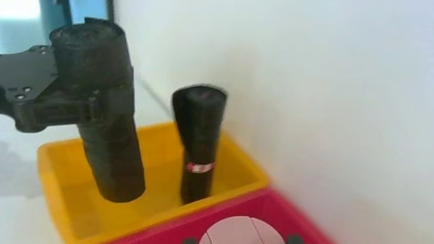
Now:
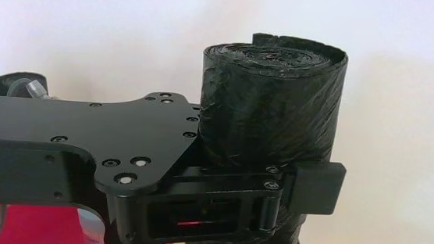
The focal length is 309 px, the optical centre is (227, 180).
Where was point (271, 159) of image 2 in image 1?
moved
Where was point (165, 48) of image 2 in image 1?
[394, 82]
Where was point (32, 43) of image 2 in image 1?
[209, 51]
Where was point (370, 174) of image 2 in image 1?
out of view
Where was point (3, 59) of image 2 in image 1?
[173, 63]
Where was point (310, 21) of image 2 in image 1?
out of view
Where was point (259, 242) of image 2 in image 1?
on the gripper
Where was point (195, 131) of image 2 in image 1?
on the gripper
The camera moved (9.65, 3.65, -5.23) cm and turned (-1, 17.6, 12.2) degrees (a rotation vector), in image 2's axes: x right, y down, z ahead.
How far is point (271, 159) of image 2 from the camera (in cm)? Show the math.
Match in image 1: it moved, so can't triangulate
Depth ≈ 10.4 cm
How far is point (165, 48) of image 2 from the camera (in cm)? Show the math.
Match in image 1: (394, 82)
Lens distortion: small
With the camera's turn undone = (394, 82) rotated by (1, -17.6, -12.2) degrees = (265, 65)
Parallax in x = 265 - 165 = 100 px
Pixels from centre = 265 - 227 = 38 px
Depth = (focal length · move right - pixels from centre · move ahead) / parallax = (309 · 9.65 - 38 · (-5.23)) / 100 = (2981.85 - (-198.74)) / 100 = 3180.59 / 100 = 31.8 cm
